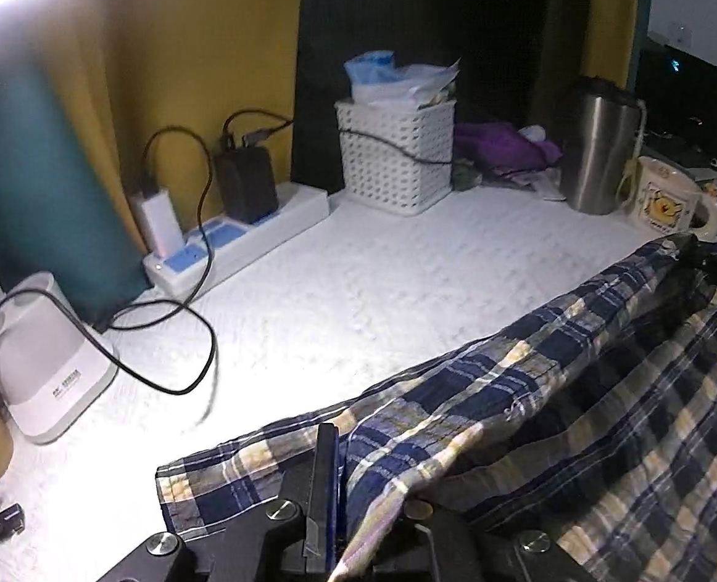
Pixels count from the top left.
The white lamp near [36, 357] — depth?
Its depth is about 0.207 metres.

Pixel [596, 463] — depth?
Its depth is about 0.155 metres.

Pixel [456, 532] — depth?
Its depth is about 0.068 metres.

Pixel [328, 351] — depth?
Its depth is about 0.252 metres.

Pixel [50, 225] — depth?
Its depth is about 0.203 metres.

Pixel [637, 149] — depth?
Its depth is about 0.326 metres.

